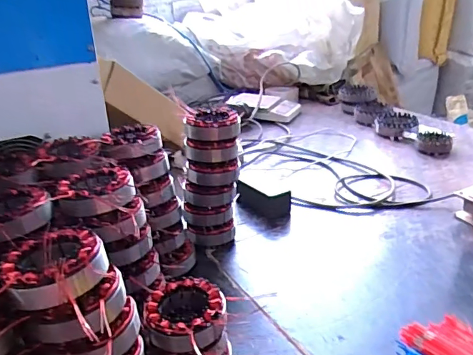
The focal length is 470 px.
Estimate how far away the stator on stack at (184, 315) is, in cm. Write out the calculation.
Edge pixels: (142, 314), (226, 314)
Real size ≈ 9.4 cm
Apparent size = 226 − 142 = 84 px
Distance = focal length × real size ÷ apparent size = 470 × 9.4 ÷ 84 = 52.6 cm
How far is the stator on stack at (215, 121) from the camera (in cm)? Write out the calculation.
Edge pixels: (184, 127), (240, 121)
Real size ≈ 9.3 cm
Apparent size = √((240 − 184)² + (127 − 121)²) = 56 px
Distance = focal length × real size ÷ apparent size = 470 × 9.3 ÷ 56 = 78.1 cm
